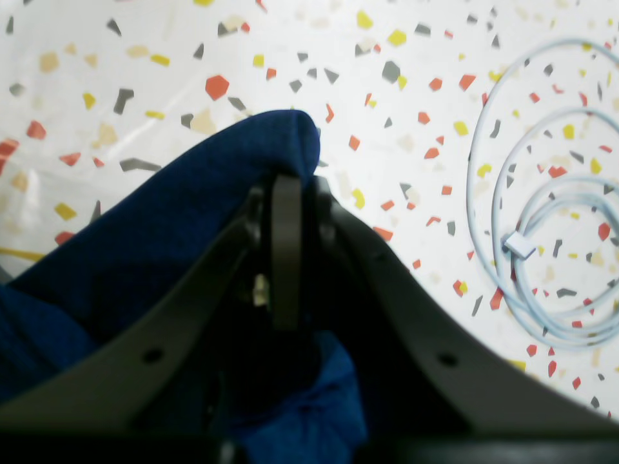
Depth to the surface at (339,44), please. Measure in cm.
The surface at (339,44) is at a depth of 21.9 cm.
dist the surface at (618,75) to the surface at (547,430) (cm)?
The straight-line distance between the surface at (618,75) and the surface at (547,430) is 36.9 cm.
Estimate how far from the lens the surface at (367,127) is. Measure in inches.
The depth of the surface at (367,127) is 8.8 in.
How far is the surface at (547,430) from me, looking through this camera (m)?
The surface at (547,430) sits 0.045 m from the camera.
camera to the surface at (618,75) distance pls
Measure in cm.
The range from the camera to the surface at (618,75) is 29.4 cm.
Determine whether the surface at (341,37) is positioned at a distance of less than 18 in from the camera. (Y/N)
Y.
